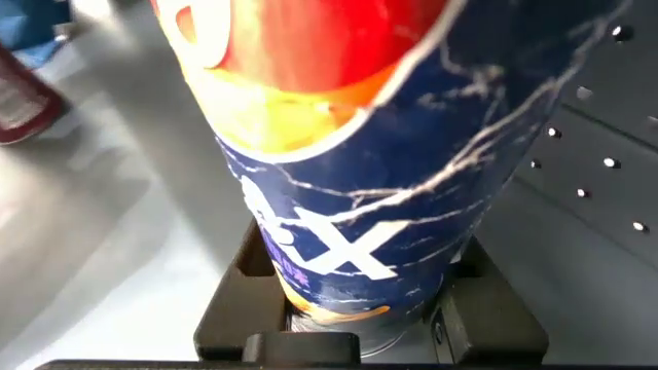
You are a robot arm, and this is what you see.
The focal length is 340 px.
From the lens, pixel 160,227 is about 21.3 cm away.
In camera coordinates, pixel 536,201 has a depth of 18.2 cm.
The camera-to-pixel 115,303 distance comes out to 19.0 cm.
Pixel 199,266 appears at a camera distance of 19.3 cm.
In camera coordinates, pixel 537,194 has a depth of 18.4 cm.
